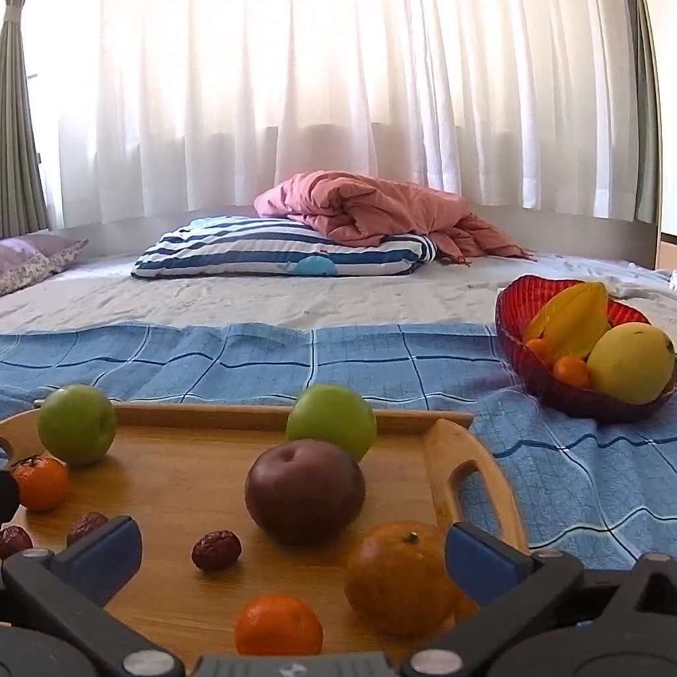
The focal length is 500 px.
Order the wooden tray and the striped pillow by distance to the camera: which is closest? It looks like the wooden tray is nearer.
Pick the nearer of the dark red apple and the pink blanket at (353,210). The dark red apple.
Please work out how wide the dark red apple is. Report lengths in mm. I'd say 64 mm.
